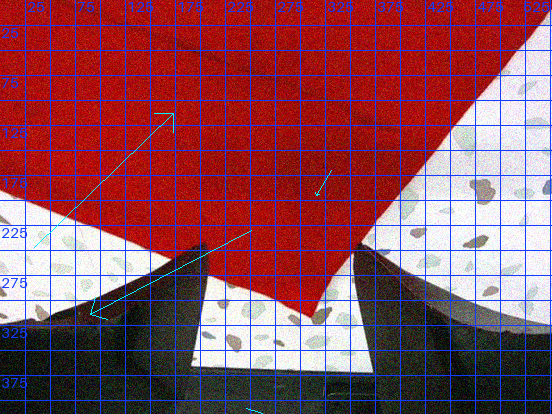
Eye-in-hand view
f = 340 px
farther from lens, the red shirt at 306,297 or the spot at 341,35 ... The red shirt at 306,297.
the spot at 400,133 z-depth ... 181 mm.
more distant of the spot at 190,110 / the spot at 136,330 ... The spot at 190,110.
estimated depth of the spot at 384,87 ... 170 mm.
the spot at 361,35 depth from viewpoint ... 160 mm.
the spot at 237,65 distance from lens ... 170 mm.
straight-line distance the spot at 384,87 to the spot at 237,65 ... 75 mm.
